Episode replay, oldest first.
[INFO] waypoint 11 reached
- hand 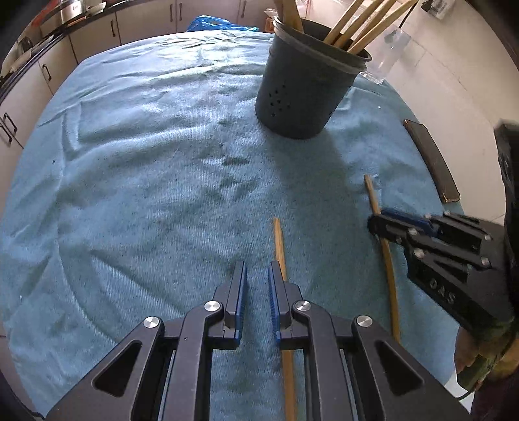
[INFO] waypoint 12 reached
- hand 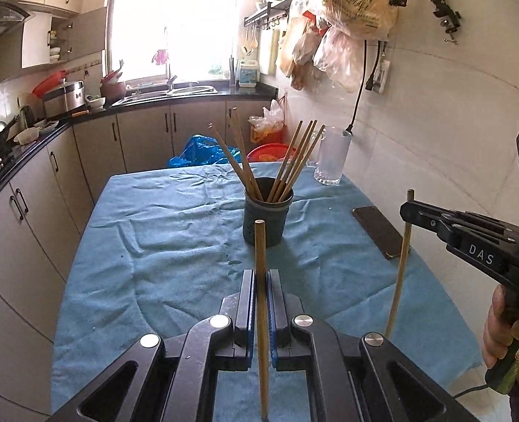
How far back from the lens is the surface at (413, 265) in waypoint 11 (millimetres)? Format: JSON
{"result_mm": 89}
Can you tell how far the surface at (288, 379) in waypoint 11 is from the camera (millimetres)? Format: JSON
{"result_mm": 104}
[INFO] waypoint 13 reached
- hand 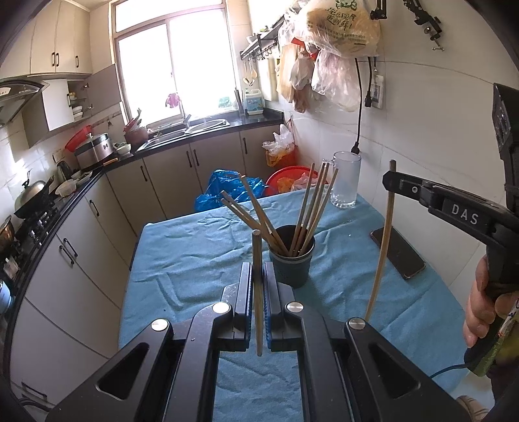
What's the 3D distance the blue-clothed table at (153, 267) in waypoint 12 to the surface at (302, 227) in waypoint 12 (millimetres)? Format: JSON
{"result_mm": 302}
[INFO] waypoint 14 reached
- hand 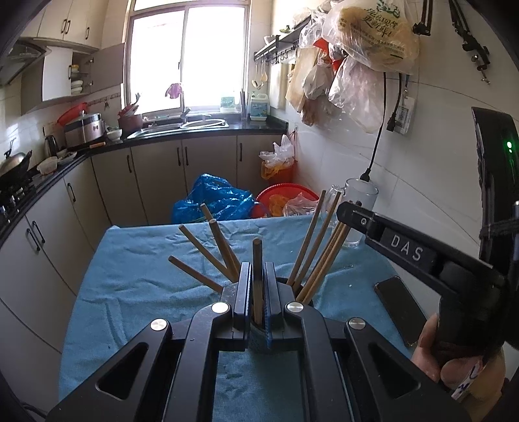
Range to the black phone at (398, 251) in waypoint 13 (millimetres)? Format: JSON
{"result_mm": 385}
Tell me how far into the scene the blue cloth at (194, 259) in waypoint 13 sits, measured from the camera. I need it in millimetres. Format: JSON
{"result_mm": 458}
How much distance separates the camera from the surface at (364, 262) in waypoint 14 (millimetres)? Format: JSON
{"result_mm": 410}
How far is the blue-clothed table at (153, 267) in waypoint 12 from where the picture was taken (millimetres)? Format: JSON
{"result_mm": 344}
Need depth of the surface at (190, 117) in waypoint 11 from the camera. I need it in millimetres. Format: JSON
{"result_mm": 169}
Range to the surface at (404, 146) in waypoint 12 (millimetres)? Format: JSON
{"result_mm": 561}
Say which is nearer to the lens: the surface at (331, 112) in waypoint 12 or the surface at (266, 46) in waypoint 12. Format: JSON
{"result": "surface at (331, 112) in waypoint 12"}
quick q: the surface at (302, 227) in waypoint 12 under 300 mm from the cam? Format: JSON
{"result": false}
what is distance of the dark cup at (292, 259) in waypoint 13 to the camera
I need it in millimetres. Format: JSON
{"result_mm": 307}
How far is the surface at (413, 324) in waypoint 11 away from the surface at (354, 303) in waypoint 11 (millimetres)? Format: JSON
{"result_mm": 91}
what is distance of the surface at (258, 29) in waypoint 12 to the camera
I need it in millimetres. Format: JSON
{"result_mm": 1393}
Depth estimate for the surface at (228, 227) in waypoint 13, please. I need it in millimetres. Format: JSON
{"result_mm": 537}
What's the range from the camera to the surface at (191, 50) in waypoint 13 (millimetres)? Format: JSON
{"result_mm": 1332}
